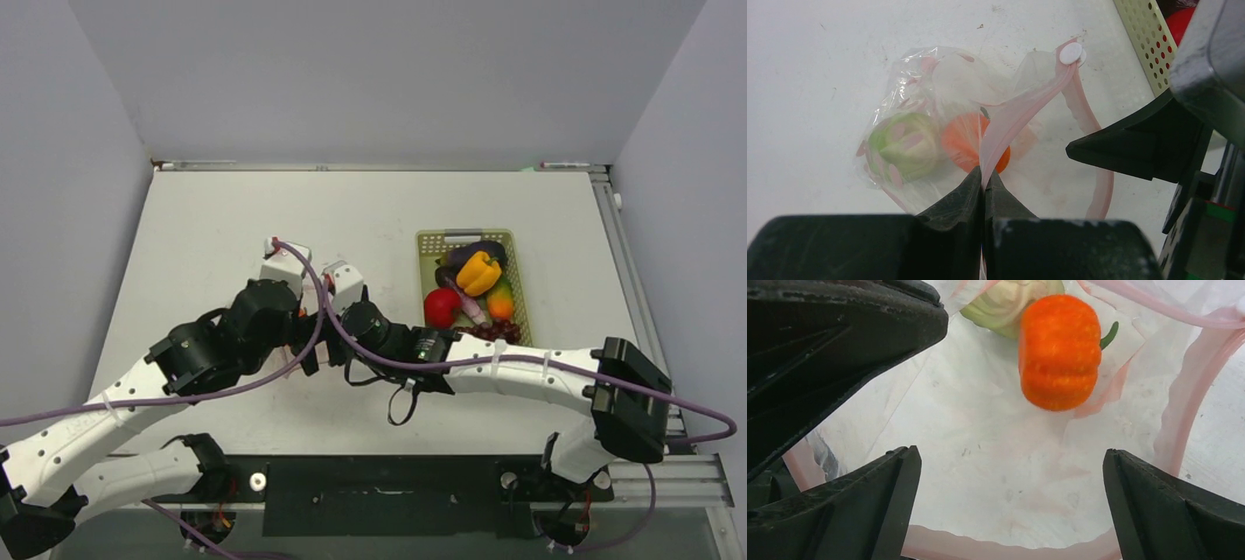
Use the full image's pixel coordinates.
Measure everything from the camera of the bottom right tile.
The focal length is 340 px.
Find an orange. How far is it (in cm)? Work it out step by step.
Location: (1059, 352)
Endpoints: (1059, 294), (1059, 410)
Apparent size = 410 - 294 = 116 px
Real size ~ 8.4 cm
Distance from the camera = focal length * real size / apparent size = 340 * 8.4 / 116 = 24.6 cm
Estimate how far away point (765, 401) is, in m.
0.079
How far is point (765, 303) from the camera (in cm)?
5.9
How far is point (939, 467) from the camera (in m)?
0.339
